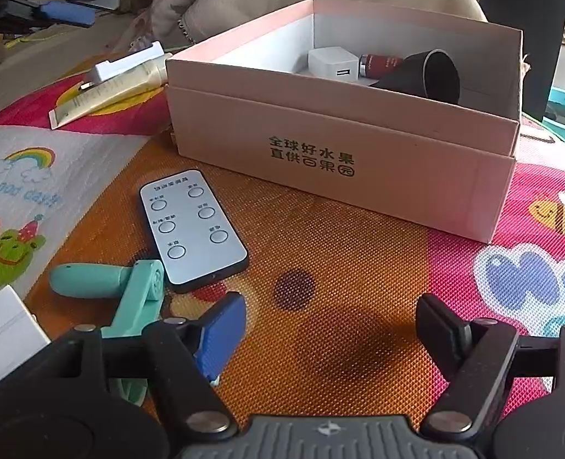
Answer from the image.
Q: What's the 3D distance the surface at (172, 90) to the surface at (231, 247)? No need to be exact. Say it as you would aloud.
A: Eleven centimetres.
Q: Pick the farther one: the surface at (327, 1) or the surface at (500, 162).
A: The surface at (327, 1).
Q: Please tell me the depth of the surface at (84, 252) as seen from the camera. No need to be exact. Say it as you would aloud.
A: Twenty centimetres.
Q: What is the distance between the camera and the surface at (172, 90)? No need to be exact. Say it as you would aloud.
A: Twenty-three centimetres.
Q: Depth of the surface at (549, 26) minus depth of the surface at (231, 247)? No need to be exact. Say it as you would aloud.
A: Fifty-six centimetres.
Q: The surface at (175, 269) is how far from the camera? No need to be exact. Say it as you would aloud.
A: Eighteen centimetres.
